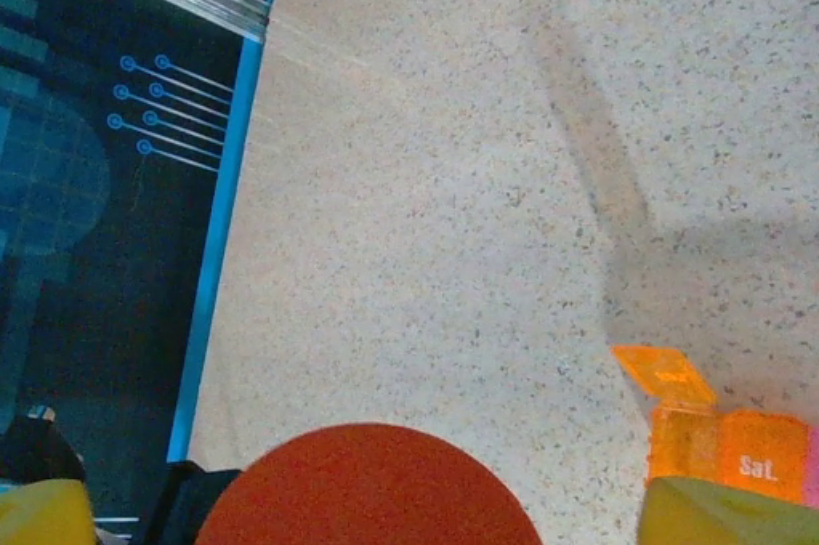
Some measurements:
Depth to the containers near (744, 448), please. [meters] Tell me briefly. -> Its depth is about 0.229 metres.
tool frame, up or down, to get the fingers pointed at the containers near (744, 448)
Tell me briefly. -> It's down in the gripper's frame.
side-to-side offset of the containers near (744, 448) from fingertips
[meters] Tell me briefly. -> Should be 0.141 metres to the right.
